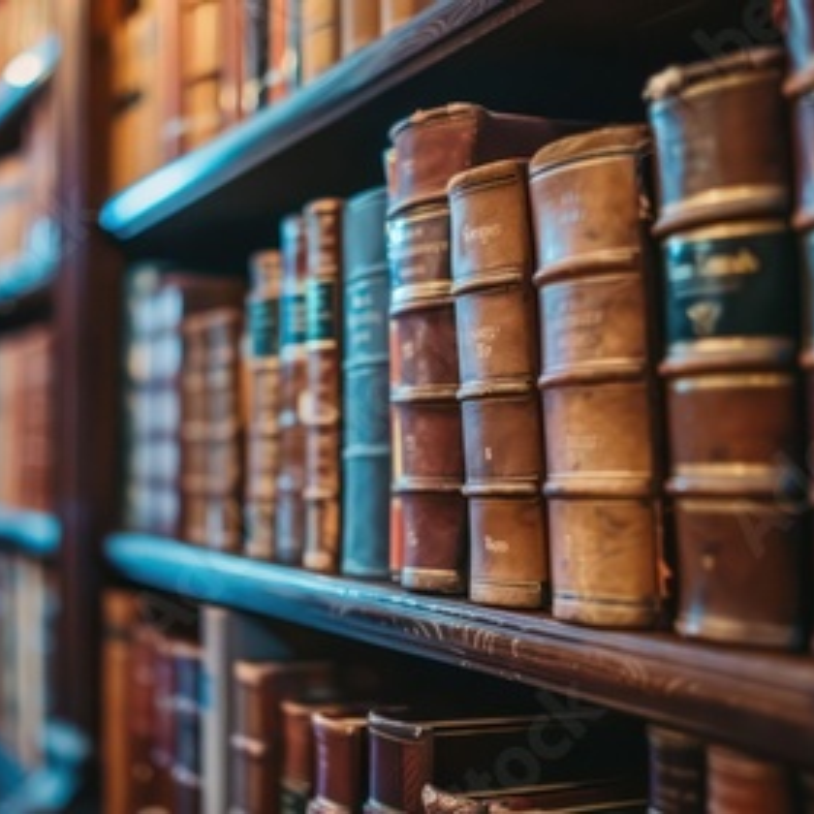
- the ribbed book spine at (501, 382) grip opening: 0.04 m
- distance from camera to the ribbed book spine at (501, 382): 0.96 m
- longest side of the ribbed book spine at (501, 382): 0.21 m
